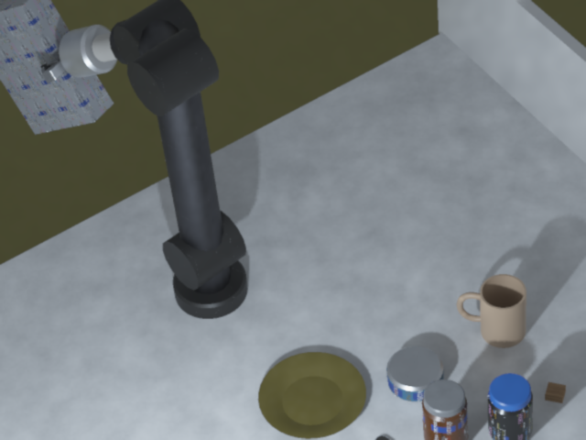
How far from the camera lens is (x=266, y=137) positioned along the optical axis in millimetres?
3535

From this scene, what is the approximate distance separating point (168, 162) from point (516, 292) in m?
0.57

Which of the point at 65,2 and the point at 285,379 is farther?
the point at 65,2

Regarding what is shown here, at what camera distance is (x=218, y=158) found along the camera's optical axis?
3.51 meters

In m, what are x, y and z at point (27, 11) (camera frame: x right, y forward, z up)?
(-0.409, 3.225, 0.320)

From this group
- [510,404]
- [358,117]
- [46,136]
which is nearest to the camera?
[510,404]

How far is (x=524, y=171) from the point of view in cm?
343.7

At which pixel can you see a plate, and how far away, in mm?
[311, 395], 3161 mm

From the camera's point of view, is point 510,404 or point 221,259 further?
point 221,259

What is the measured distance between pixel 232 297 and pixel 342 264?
0.638 feet

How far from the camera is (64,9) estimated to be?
4711mm

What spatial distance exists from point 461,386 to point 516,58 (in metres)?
0.69

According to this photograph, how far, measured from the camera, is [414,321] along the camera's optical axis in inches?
127.79

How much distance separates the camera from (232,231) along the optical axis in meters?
3.21

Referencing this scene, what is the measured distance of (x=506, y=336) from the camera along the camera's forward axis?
10.423ft

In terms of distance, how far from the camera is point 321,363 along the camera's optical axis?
3.19 m

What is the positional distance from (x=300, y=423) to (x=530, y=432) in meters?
0.34

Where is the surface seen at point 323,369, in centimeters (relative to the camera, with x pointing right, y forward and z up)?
(4.7, 318.5, -22.7)
